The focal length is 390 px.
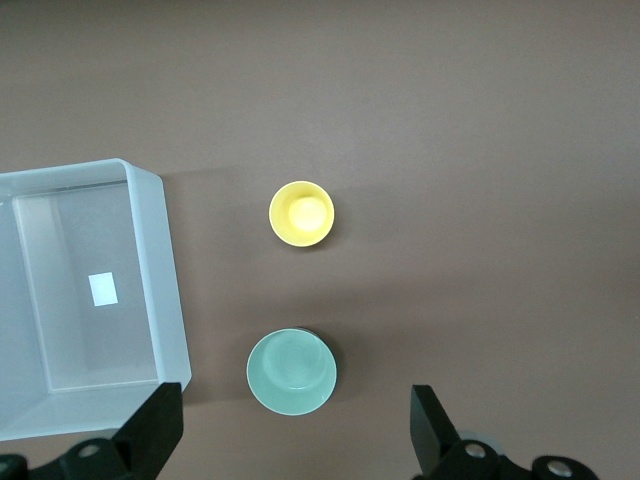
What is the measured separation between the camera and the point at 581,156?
51.4 centimetres

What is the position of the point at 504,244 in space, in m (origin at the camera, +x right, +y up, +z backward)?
(0.248, 0.000, -0.528)

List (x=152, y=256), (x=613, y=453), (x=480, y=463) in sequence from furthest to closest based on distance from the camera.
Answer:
(x=613, y=453) > (x=152, y=256) > (x=480, y=463)

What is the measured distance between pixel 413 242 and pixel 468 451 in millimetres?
443

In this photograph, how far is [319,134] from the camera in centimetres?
52.6

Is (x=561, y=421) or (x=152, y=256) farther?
(x=561, y=421)

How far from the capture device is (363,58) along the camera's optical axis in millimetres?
515

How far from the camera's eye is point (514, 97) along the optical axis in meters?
0.511

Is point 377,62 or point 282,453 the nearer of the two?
point 377,62

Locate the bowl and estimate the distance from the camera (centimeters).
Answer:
(291, 373), 55.8 centimeters

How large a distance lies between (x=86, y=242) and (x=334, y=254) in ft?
1.170

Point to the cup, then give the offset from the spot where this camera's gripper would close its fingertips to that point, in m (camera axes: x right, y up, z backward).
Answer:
(301,212), offset (-0.019, 0.106, -0.371)

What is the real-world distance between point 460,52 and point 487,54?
0.036 m

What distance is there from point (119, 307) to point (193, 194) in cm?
19.9

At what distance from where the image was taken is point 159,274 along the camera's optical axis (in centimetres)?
49.3

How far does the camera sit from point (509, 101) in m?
0.512

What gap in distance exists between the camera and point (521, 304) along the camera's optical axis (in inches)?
21.05

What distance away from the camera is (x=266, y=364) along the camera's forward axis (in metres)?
0.553

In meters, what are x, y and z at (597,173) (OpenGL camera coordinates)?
(0.368, 0.095, -0.515)
